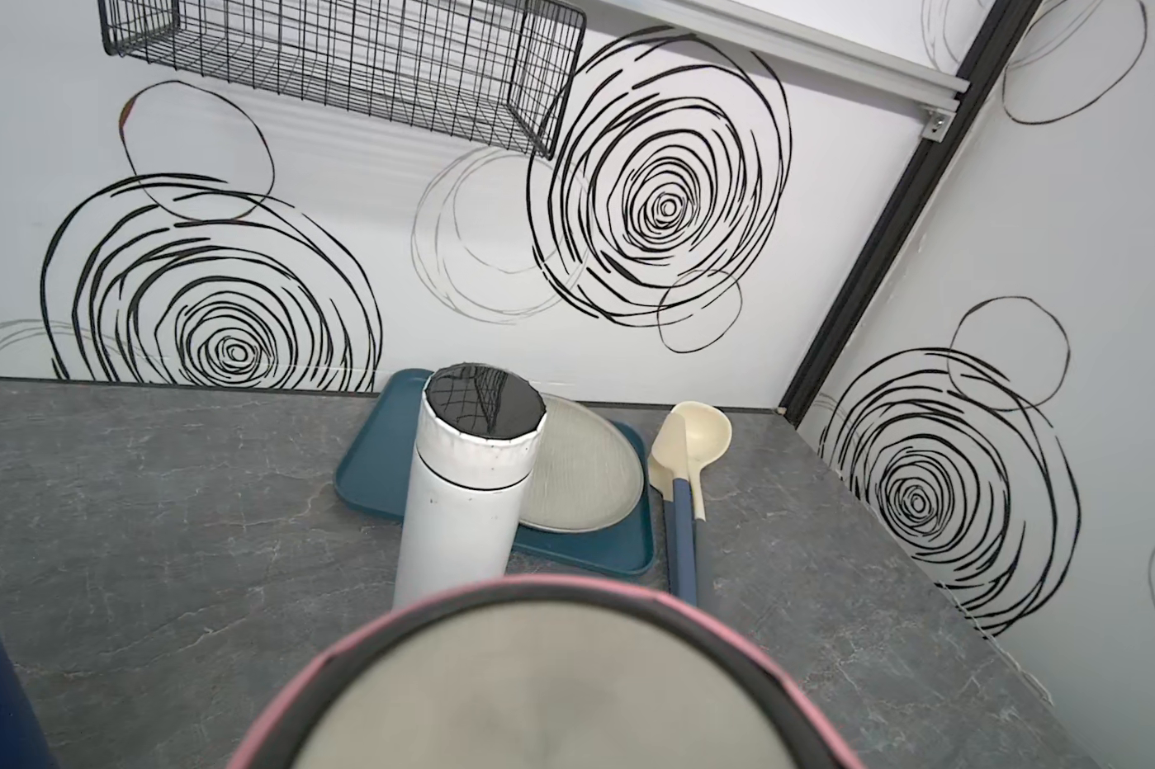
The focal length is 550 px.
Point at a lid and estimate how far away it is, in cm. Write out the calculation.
Pixel: (484, 402)
Edges: (425, 386), (544, 416)
Size in the image = √((544 − 425)² + (416 − 386)²) = 123 px
Actual size ≈ 6.1 cm
Depth = focal length × actual size ÷ size in the image = 550 × 6.1 ÷ 123 = 27.3 cm
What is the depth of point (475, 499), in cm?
27.2
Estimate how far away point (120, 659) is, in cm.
35.5
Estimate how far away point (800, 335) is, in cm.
79.8
